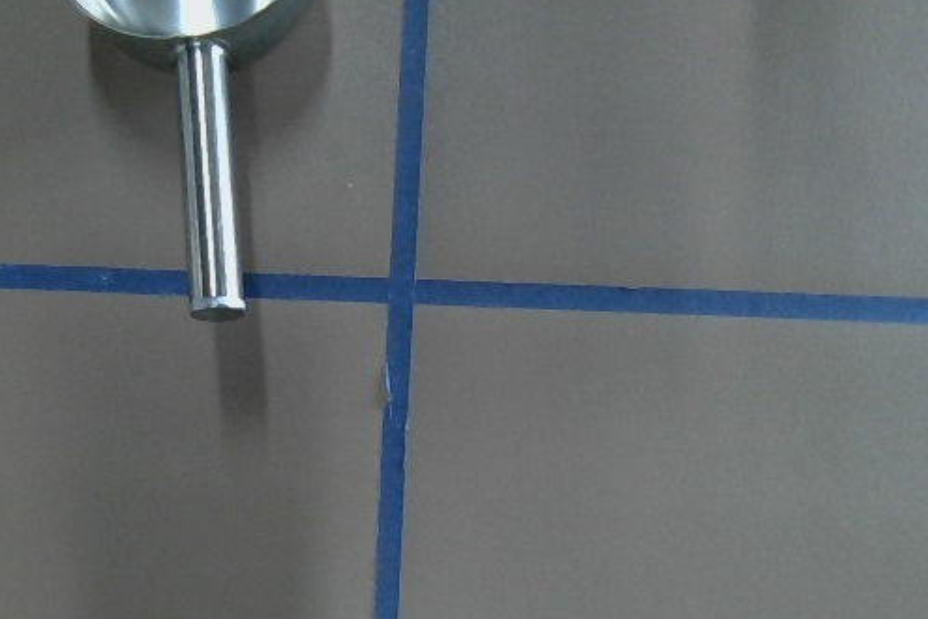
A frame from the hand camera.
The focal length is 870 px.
The camera sees the metal rod at a depth of 29.2 cm.
In reality, the metal rod is 1.7 cm wide.
The actual length of the metal rod is close to 9.8 cm.
